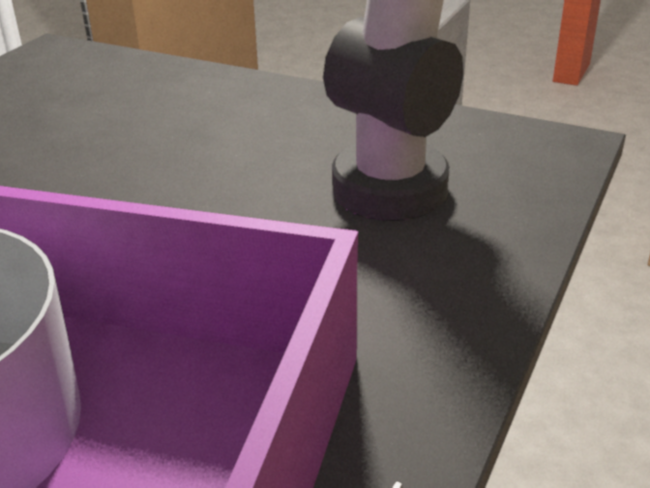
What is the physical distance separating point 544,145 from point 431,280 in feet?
0.969

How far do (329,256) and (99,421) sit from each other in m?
0.211

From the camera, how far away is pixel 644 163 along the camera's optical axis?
263.4 cm

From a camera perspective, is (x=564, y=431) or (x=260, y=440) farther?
(x=564, y=431)

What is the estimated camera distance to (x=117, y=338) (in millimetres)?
682

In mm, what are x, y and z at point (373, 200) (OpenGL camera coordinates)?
(48, 42, -814)

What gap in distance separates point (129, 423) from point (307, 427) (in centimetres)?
16.0

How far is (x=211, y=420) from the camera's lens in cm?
60.4

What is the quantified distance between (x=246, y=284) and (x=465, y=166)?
0.374 meters

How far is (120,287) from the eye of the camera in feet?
2.196

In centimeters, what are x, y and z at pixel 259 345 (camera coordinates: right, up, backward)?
(-5.3, -8.1, -66.5)

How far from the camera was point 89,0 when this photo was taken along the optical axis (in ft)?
6.653

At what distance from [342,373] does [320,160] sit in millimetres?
376

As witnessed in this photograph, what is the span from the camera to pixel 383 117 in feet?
2.547

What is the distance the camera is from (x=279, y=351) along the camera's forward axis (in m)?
0.664

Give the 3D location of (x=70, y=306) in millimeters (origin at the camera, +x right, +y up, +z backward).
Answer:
(-216, -53, -697)

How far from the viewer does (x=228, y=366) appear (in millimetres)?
652

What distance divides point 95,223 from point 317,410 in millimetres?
235

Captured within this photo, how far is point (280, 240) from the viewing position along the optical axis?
1.972 ft
